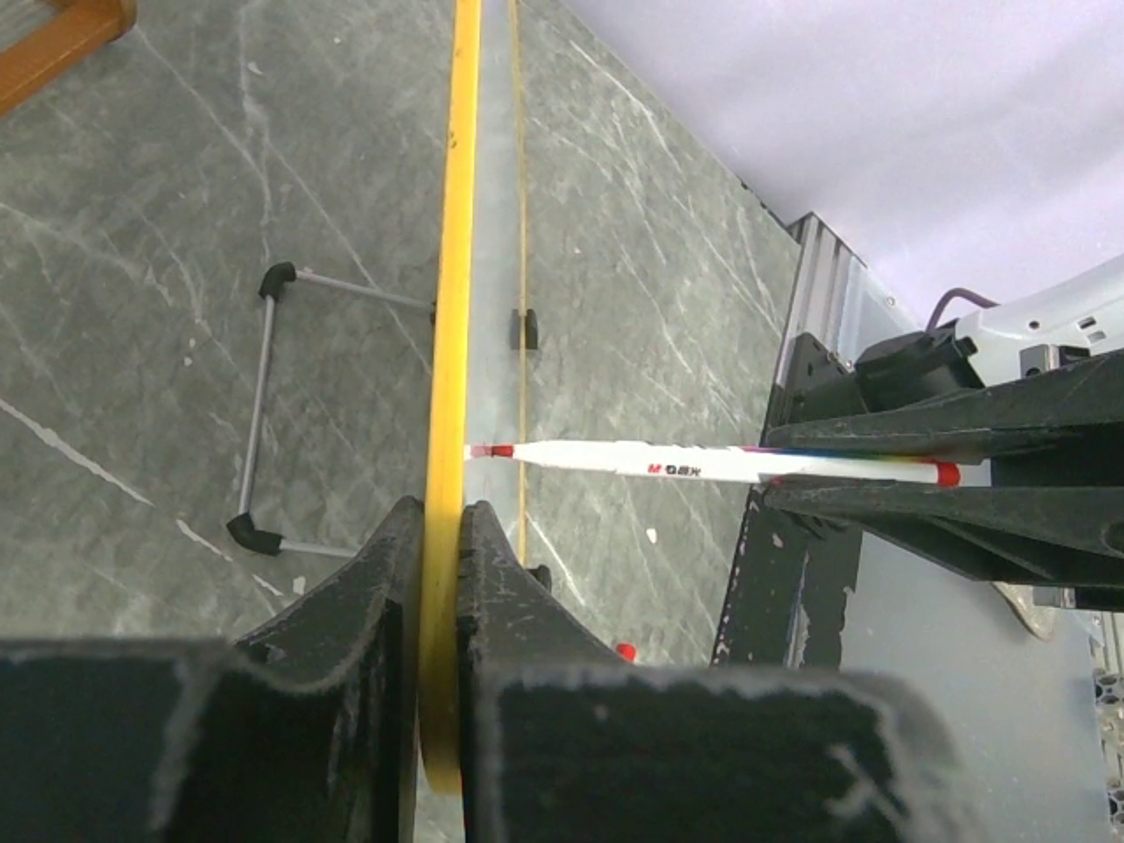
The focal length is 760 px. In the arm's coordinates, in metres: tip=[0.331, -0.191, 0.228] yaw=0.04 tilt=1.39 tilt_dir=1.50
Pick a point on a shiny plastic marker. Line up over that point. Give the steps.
Shiny plastic marker: at (622, 457)
Where the gripper would land: (190, 667)
Error right in the picture ≈ 0.064 m
Error up in the picture ≈ 0.035 m
Picture right, in the arm's axes = (cos(yaw), sin(yaw)) = (cos(0.04), sin(0.04)) = (0.999, 0.040)
Picture up, in the arm's axes = (-sin(yaw), cos(yaw)) = (-0.040, 0.999)
Move = error right × picture right + error up × picture up = 0.064 × (0.999, 0.040) + 0.035 × (-0.040, 0.999) = (0.063, 0.038) m
Goal = tip + move = (0.331, -0.191) + (0.063, 0.038) = (0.394, -0.153) m
Distance to move = √(0.063² + 0.038²) = 0.074 m
Lined up before the move (within 0.02 m)? 0.074 ≥ 0.02, so no
